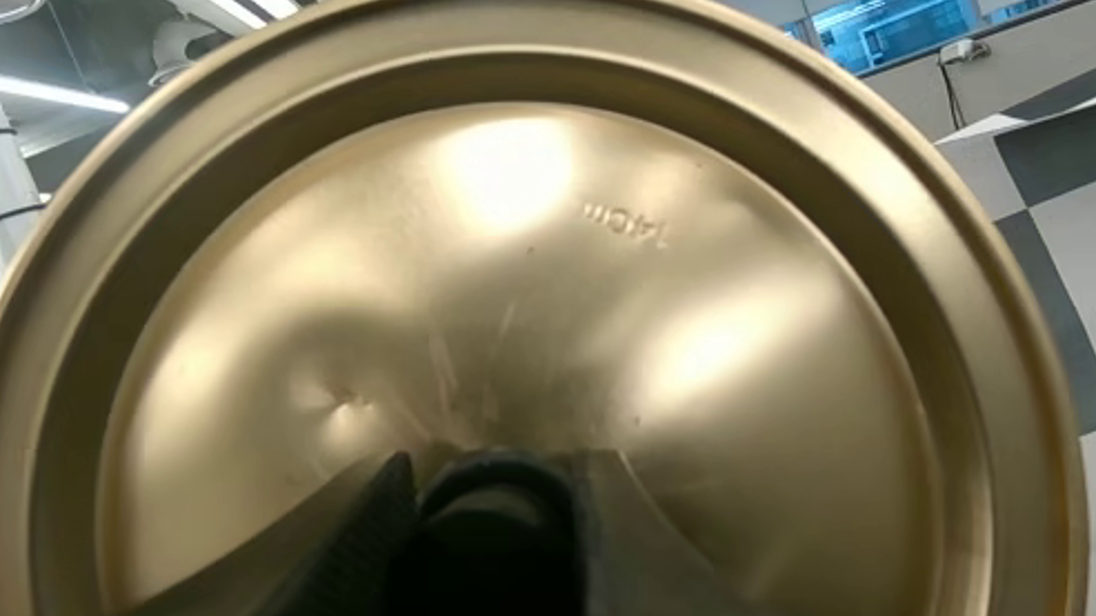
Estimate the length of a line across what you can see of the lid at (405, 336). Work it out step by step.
Real size ≈ 17.1 cm
Edges: (5, 289), (1067, 416)
Size in the image = √((1067 - 5)² + (416 - 289)²) = 1070 px
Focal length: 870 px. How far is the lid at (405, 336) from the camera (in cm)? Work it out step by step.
Depth = focal length × real size / size in the image = 870 × 17.1 / 1070 = 13.9 cm
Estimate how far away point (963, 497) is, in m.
0.138
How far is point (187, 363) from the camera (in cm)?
14.8
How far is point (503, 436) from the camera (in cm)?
14.3
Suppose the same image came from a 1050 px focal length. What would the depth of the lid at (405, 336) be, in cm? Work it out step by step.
Depth = focal length × real size / size in the image = 1050 × 17.1 / 1070 = 16.8 cm
